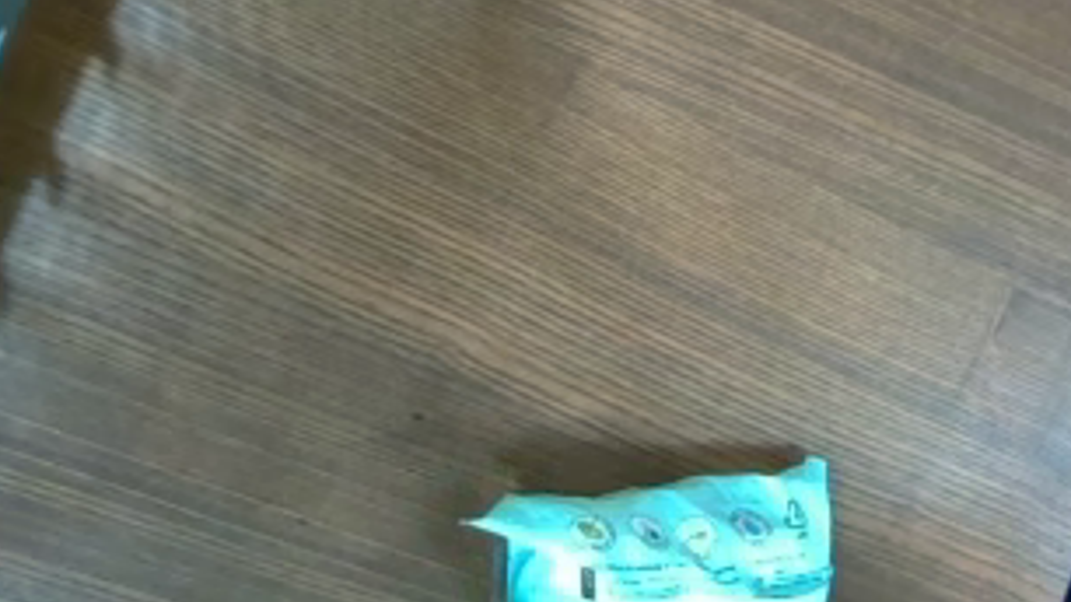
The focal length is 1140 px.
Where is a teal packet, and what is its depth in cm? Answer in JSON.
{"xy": [659, 586], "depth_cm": 31.7}
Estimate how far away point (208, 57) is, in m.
0.327
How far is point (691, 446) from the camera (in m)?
0.355
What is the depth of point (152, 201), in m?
0.326
